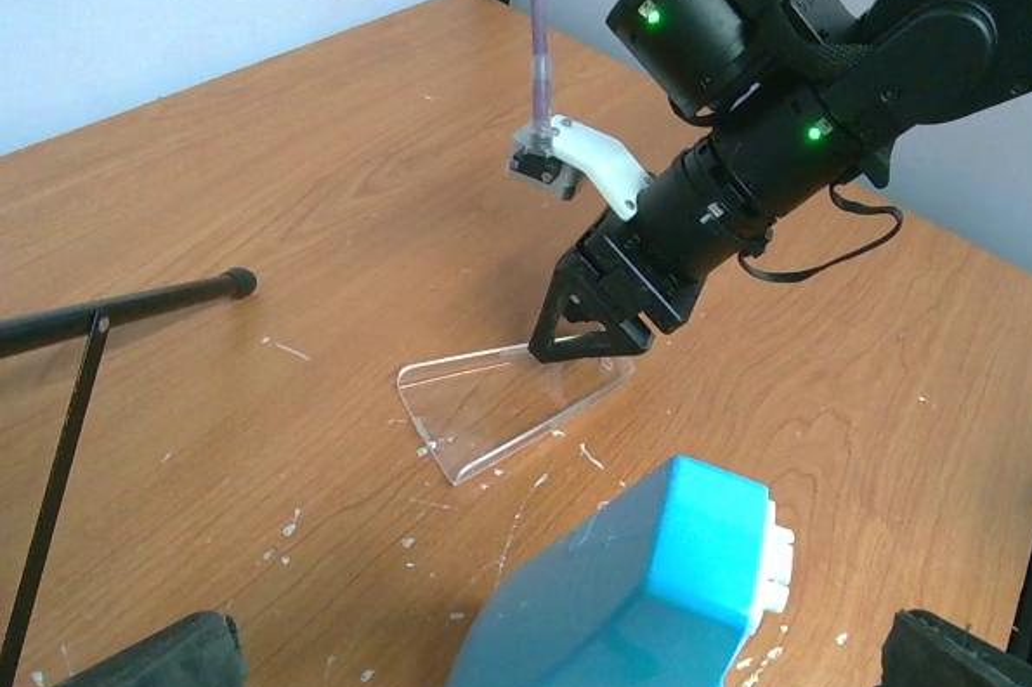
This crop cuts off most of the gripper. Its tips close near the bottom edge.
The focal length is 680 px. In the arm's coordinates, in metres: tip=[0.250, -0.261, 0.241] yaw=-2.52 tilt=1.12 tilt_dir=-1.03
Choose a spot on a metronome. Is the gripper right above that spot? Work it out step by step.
Metronome: at (696, 561)
Going straight down, the gripper lands: below the picture
Error right in the picture ≈ 0.036 m
Error up in the picture ≈ 0.033 m
Picture right, in the arm's axes = (cos(yaw), sin(yaw)) = (cos(-2.52), sin(-2.52)) = (-0.813, -0.582)
Picture up, in the arm's axes = (-sin(yaw), cos(yaw)) = (0.582, -0.813)
Move = error right * picture right + error up * picture up = 0.036 * (-0.813, -0.582) + 0.033 * (0.582, -0.813) = (-0.010, -0.048) m
Target = tip + move = (0.250, -0.261) + (-0.010, -0.048) = (0.240, -0.309) m
Length of the move = sqrt((-0.010)^2 + (-0.048)^2) = 0.049 m
Lined up (within 0.02 m)? 0.049 >= 0.02, so no
